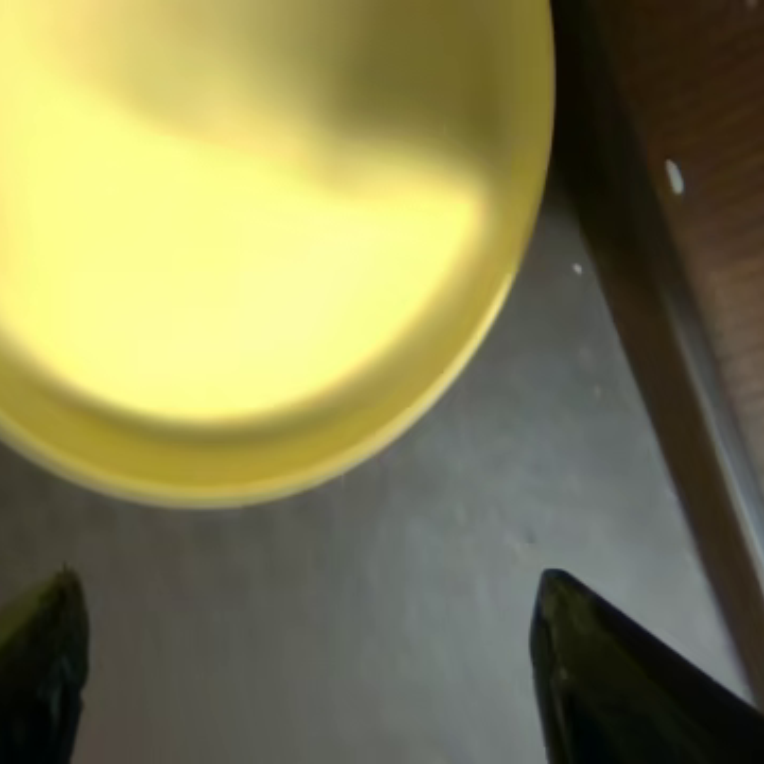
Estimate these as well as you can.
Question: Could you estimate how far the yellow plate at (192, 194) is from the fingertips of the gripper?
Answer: About 12.0cm from the yellow plate at (192, 194).

